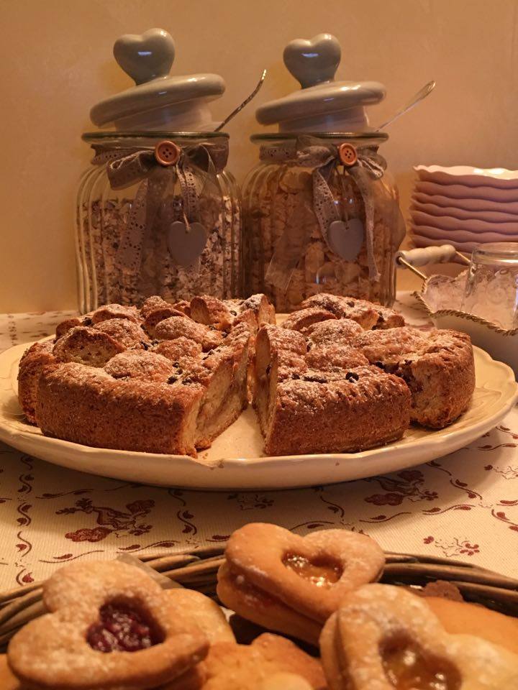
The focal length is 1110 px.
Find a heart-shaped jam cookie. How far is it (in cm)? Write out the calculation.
Pixel: (294, 576)
Endpoints: (218, 584), (383, 564)
Apparent size = sqrt((383 - 218)**2 + (584 - 564)**2) = 166 px
Actual size ~ 7.0 cm
Depth = focal length * actual size / apparent size = 1110 * 7.0 / 166 = 46.8 cm
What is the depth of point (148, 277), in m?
0.847
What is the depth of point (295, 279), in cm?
88.5
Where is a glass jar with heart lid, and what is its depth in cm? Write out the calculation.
Pixel: (156, 186)
Endpoints: (154, 294), (158, 29)
Apparent size = sqrt((158 - 154)**2 + (294 - 29)**2) = 265 px
Actual size ~ 20.3 cm
Depth = focal length * actual size / apparent size = 1110 * 20.3 / 265 = 85.0 cm
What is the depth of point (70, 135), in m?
0.975
